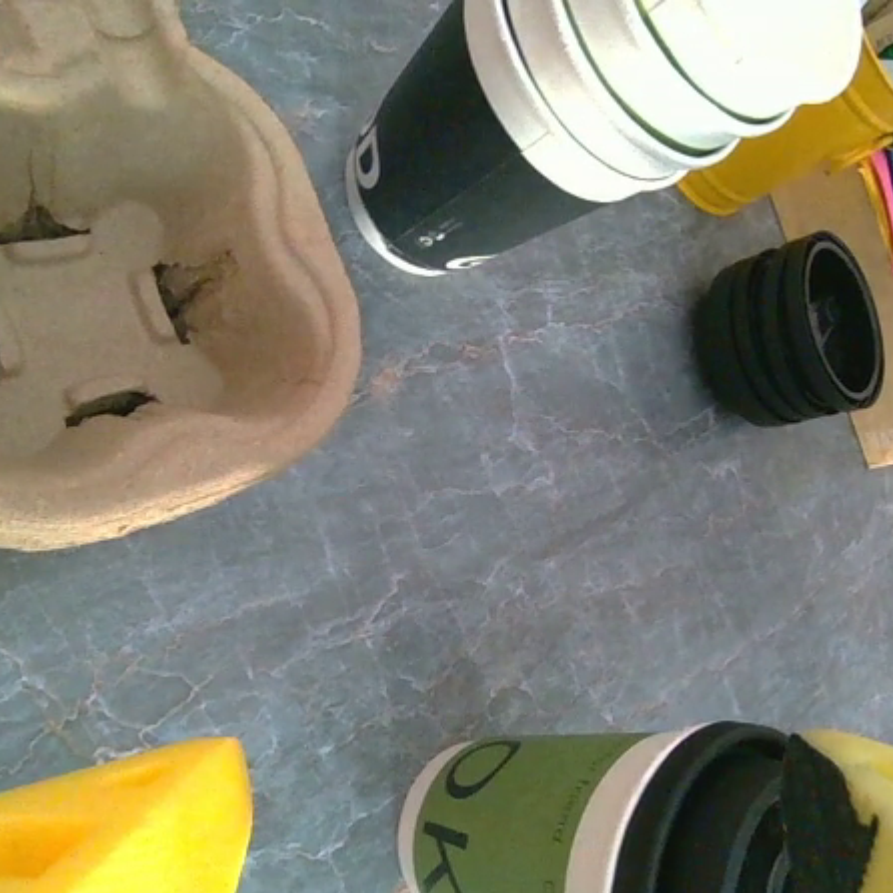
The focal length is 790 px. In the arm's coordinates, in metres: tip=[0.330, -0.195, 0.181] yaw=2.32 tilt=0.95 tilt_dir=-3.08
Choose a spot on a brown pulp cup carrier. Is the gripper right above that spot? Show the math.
Brown pulp cup carrier: pixel (117, 315)
Going straight down, the gripper lands at: (120, 716)
Offset right in the picture ≈ -0.021 m
Offset up in the picture ≈ 0.100 m
Picture right, in the arm's axes = (cos(yaw), sin(yaw)) = (cos(2.32), sin(2.32)) = (-0.681, 0.732)
Picture up, in the arm's axes = (-sin(yaw), cos(yaw)) = (-0.732, -0.681)
Move = offset right × picture right + offset up × picture up = -0.021 × (-0.681, 0.732) + 0.100 × (-0.732, -0.681) = (-0.059, -0.083) m
Goal = tip + move = (0.330, -0.195) + (-0.059, -0.083) = (0.271, -0.278) m
Length of the move = √((-0.059)² + (-0.083)²) = 0.102 m
Lined up (within 0.02 m)? 0.102 ≥ 0.02, so no
